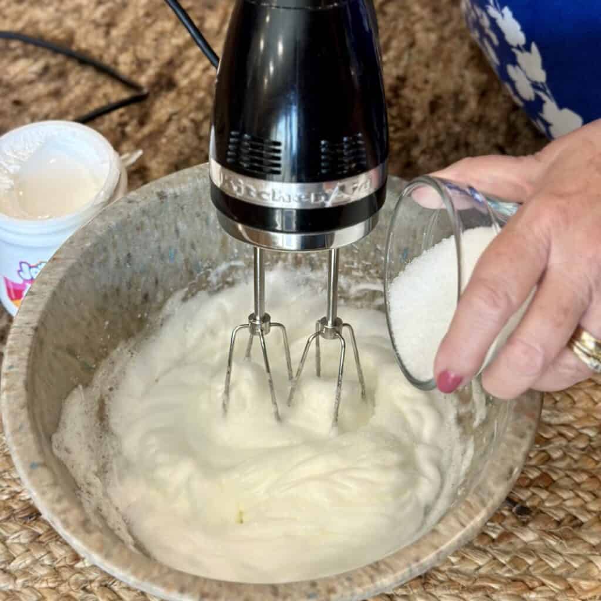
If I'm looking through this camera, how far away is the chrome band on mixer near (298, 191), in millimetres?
It's 638 mm away.
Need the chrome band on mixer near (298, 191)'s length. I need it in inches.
around 3.4 in
